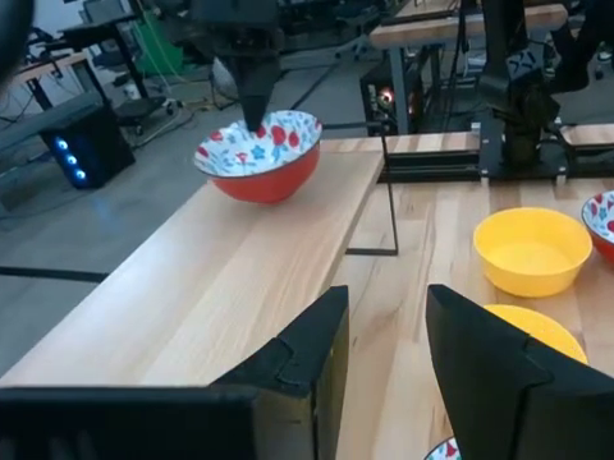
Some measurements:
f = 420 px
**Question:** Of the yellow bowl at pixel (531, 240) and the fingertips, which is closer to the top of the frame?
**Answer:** the yellow bowl at pixel (531, 240)

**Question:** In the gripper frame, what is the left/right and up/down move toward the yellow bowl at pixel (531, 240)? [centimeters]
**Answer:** 20.3 cm right, then 12.2 cm down

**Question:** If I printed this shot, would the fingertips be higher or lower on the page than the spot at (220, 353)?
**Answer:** higher

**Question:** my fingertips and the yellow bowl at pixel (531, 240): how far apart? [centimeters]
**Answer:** roughly 43.8 cm

